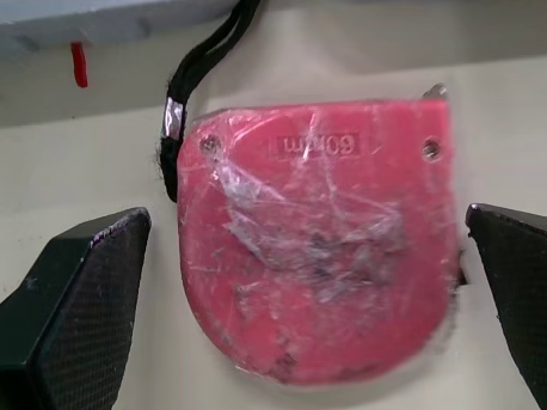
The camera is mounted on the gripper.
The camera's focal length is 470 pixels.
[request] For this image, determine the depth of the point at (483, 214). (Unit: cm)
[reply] 9.5 cm
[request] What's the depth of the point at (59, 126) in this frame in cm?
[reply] 10.4 cm
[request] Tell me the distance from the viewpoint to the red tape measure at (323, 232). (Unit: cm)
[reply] 9.2 cm
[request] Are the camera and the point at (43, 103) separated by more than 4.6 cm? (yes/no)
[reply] Yes
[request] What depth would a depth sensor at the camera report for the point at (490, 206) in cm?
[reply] 9.9 cm
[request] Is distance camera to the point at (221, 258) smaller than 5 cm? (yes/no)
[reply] No
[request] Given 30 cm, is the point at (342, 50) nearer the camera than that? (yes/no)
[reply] Yes
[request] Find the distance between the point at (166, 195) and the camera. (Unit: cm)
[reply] 10.5 cm
